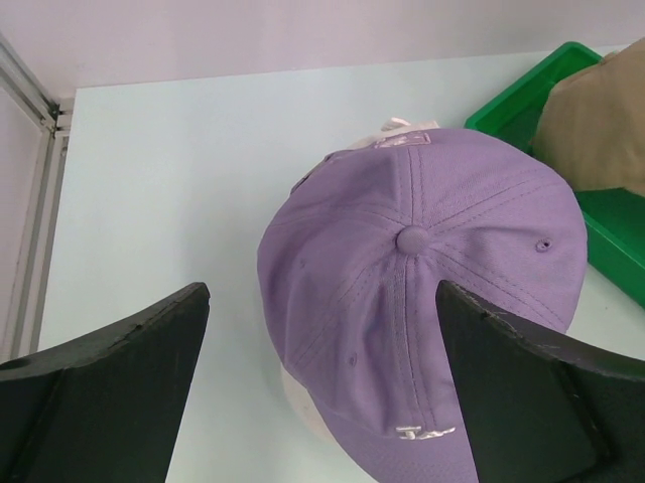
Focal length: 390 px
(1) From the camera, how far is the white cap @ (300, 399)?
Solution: around 38.0 cm
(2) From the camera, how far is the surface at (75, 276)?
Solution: around 44.2 cm
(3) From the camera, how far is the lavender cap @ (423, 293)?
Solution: around 18.2 cm
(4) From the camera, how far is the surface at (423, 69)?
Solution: around 59.0 cm
